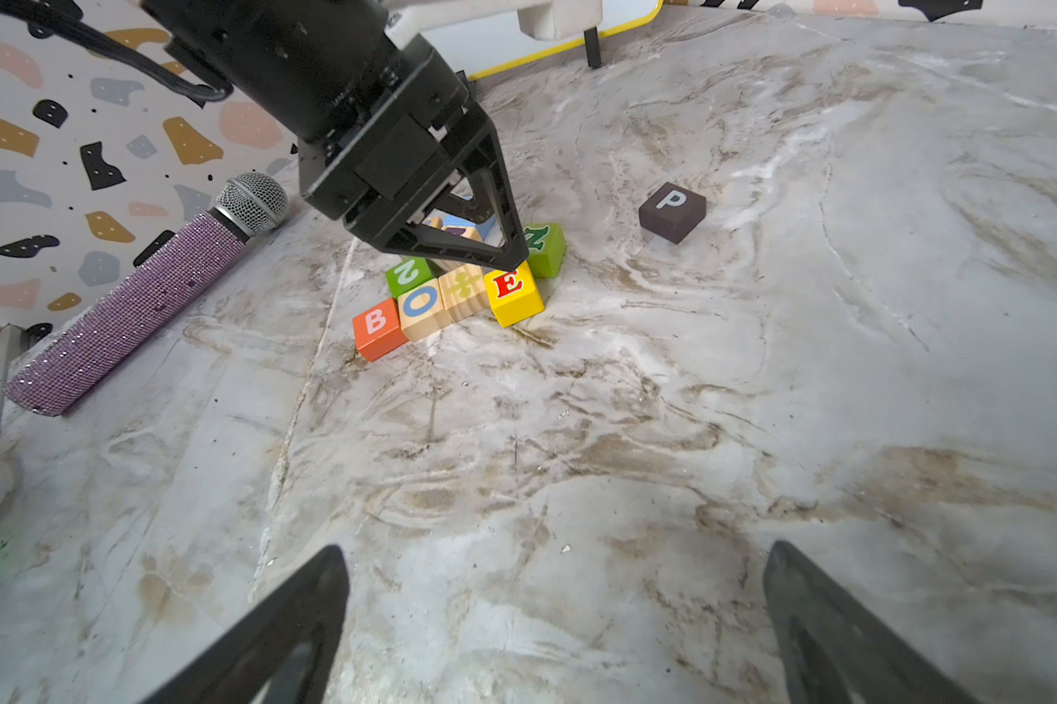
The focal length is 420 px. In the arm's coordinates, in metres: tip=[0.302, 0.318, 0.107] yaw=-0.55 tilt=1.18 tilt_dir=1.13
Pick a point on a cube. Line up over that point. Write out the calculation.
Cube: pixel (513, 294)
Where the gripper would land: (617, 623)
Offset right in the image ~ -0.044 m
Offset up in the image ~ 0.149 m
Image right, in the arm's axes = (cos(yaw), sin(yaw)) = (cos(-0.55), sin(-0.55)) = (0.853, -0.523)
Image up, in the arm's axes = (-sin(yaw), cos(yaw)) = (0.523, 0.853)
Move = offset right * image right + offset up * image up = -0.044 * (0.853, -0.523) + 0.149 * (0.523, 0.853) = (0.040, 0.150) m
Target = tip + move = (0.302, 0.318) + (0.040, 0.150) = (0.342, 0.468) m
Distance to move = sqrt(0.040**2 + 0.150**2) = 0.155 m
Already lined up (within 0.02 m)? 0.155 >= 0.02, so no
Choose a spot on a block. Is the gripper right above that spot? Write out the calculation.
Block: pixel (672, 211)
Where the gripper would land: (617, 623)
Offset right in the image ~ 0.054 m
Offset up in the image ~ 0.193 m
Image right, in the arm's axes = (cos(yaw), sin(yaw)) = (cos(-0.55), sin(-0.55)) = (0.853, -0.523)
Image up, in the arm's axes = (-sin(yaw), cos(yaw)) = (0.523, 0.853)
Move = offset right * image right + offset up * image up = 0.054 * (0.853, -0.523) + 0.193 * (0.523, 0.853) = (0.147, 0.136) m
Target = tip + move = (0.302, 0.318) + (0.147, 0.136) = (0.449, 0.454) m
Distance to move = sqrt(0.147**2 + 0.136**2) = 0.200 m
Lined up (within 0.02 m)? 0.200 >= 0.02, so no
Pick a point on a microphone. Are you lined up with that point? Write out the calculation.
Microphone: pixel (199, 253)
Where the gripper would land: (617, 623)
Offset right in the image ~ -0.331 m
Offset up in the image ~ 0.252 m
Image right, in the arm's axes = (cos(yaw), sin(yaw)) = (cos(-0.55), sin(-0.55)) = (0.853, -0.523)
Image up, in the arm's axes = (-sin(yaw), cos(yaw)) = (0.523, 0.853)
Move = offset right * image right + offset up * image up = -0.331 * (0.853, -0.523) + 0.252 * (0.523, 0.853) = (-0.151, 0.388) m
Target = tip + move = (0.302, 0.318) + (-0.151, 0.388) = (0.151, 0.706) m
Distance to move = sqrt((-0.151)**2 + 0.388**2) = 0.416 m
Lined up (within 0.02 m)? 0.416 >= 0.02, so no
